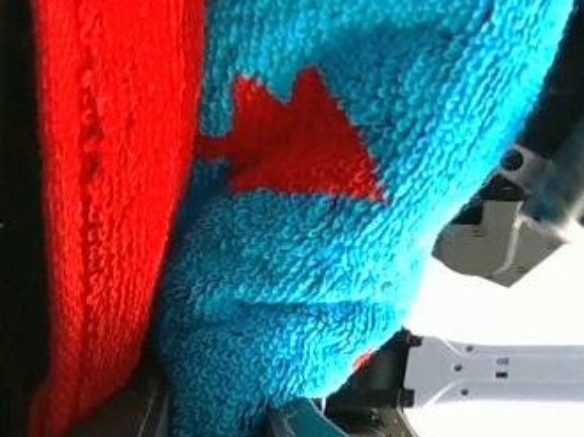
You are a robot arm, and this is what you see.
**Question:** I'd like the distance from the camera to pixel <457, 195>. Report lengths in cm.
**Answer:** roughly 11.6 cm

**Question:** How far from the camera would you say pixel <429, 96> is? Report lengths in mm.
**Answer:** roughly 106 mm

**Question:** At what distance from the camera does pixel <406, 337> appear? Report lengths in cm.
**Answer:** roughly 52.7 cm

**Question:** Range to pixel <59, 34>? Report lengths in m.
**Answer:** roughly 0.082 m

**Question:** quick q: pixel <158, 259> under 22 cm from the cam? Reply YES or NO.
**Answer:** YES

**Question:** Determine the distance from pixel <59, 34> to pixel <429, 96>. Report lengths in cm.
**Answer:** roughly 5.4 cm

